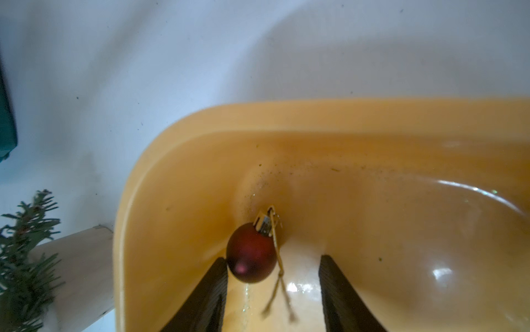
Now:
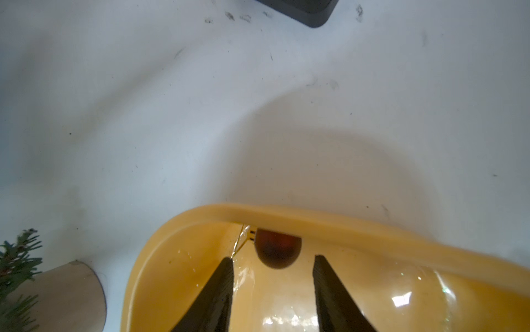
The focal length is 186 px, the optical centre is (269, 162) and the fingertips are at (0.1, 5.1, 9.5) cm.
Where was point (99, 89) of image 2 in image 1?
[97, 42]
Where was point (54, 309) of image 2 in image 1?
[79, 268]
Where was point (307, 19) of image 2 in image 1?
out of view
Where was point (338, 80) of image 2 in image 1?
out of view
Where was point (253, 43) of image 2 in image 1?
out of view
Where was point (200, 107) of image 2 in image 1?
[201, 42]
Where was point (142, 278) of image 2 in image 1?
[129, 224]
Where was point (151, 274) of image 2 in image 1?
[144, 222]
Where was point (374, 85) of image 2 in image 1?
out of view
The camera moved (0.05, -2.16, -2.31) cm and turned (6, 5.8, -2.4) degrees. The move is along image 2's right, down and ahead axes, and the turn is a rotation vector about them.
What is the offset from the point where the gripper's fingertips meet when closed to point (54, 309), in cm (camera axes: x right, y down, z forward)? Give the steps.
In image 1: (79, 268)
Lens distortion: small
Without the rotation = (79, 268) rotated by (-6, -5.8, 2.4) degrees = (13, 301)
Shift in x = 13 − 54 = -41 px
Pixels from centre = 13 − 269 = -256 px
Depth = (focal length × move right − pixels from centre × move ahead) ÷ shift = (186 × 0.05 − (-256) × (-2.31)) ÷ (-41) = (9.3 − 591.36) ÷ (-41) = -582.06 ÷ (-41) = 14.2 cm
Right of the camera ≈ -16.4 cm
Down from the camera ≈ 10.4 cm
Offset = (right, down, depth) − fingertips = (-16.4, 10.4, 14.2) − (0.1, 5.1, 9.5) = (-16.5, 5.3, 4.7) cm
Would the fingertips close on that exact spot? no
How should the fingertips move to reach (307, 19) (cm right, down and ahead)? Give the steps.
In image 1: out of view, so can't triangulate
Depth by eye ≈ 11.8 cm
Right of the camera ≈ 2.4 cm
Down from the camera ≈ -8.5 cm
Offset = (right, down, depth) − fingertips = (2.4, -8.5, 11.8) − (0.1, 5.1, 9.5) = (2.3, -13.6, 2.3) cm
Would the fingertips close on that exact spot? no
